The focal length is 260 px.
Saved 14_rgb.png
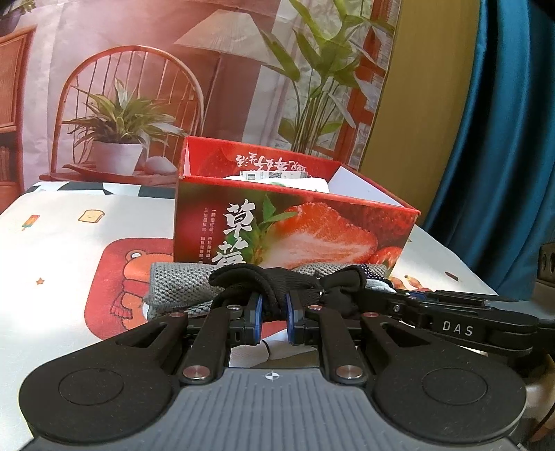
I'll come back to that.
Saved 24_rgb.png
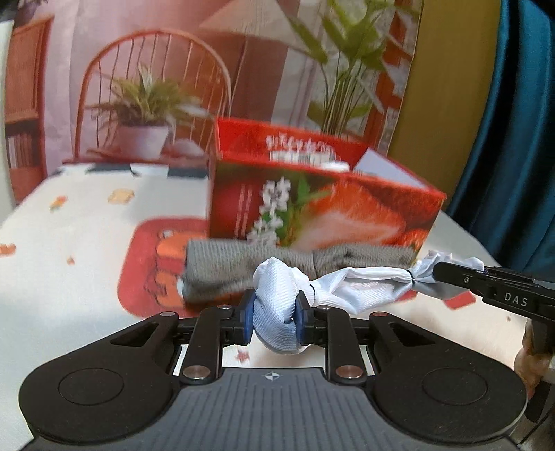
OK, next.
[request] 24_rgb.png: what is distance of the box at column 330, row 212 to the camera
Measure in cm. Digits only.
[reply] 25.1
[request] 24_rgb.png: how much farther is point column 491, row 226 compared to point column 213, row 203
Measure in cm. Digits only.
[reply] 27.6
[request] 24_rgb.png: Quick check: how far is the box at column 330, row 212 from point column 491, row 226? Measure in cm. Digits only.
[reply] 57.4
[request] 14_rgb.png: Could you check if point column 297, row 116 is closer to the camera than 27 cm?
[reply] No.
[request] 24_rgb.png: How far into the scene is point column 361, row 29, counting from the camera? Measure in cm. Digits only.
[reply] 47.8
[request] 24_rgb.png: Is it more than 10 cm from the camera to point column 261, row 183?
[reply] Yes.
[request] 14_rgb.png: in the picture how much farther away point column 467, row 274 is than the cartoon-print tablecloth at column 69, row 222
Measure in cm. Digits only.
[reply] 15.0
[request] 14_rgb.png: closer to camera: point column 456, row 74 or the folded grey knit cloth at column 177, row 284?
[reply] folded grey knit cloth at column 177, row 284
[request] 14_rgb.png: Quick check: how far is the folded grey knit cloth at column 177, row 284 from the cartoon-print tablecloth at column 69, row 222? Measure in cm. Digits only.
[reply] 26.1
